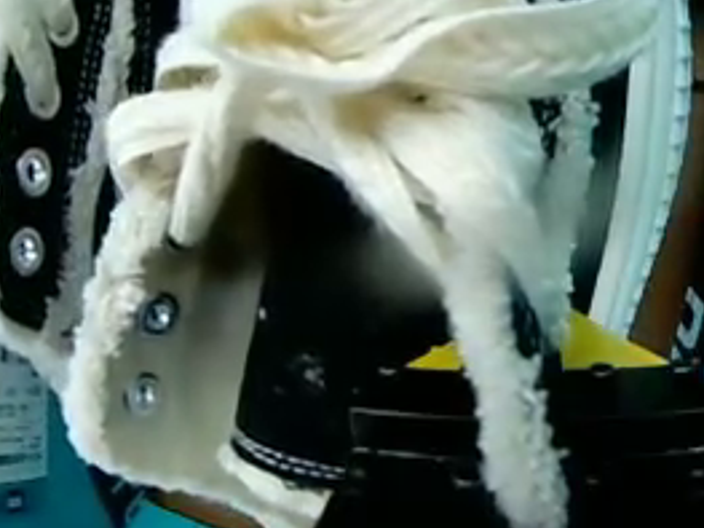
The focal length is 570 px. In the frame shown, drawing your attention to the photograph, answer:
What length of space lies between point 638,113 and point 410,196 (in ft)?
0.168

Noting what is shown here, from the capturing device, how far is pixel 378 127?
8.2 centimetres

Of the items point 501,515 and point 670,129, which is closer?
point 501,515

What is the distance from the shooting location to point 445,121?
3.12 inches

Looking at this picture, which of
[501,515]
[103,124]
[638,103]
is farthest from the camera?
[103,124]

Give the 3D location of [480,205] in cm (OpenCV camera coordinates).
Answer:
(1.8, -0.8, 7.8)

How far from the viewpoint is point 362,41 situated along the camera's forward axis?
0.261ft

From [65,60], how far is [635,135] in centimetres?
13.4

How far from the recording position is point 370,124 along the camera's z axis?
0.082 meters

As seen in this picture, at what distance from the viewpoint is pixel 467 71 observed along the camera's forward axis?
0.076 m

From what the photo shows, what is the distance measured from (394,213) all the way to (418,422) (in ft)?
0.102

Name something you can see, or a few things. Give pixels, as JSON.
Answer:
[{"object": "thick cream lace", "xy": [499, 274]}]

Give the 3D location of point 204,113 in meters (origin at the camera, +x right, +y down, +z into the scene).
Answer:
(-0.026, -0.023, 0.091)

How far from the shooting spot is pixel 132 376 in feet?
0.329

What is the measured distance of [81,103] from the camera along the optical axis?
12.9 cm

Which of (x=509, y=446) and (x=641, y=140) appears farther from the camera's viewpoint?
(x=641, y=140)

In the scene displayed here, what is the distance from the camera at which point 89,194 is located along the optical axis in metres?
0.138

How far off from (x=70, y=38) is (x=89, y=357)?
7.7cm
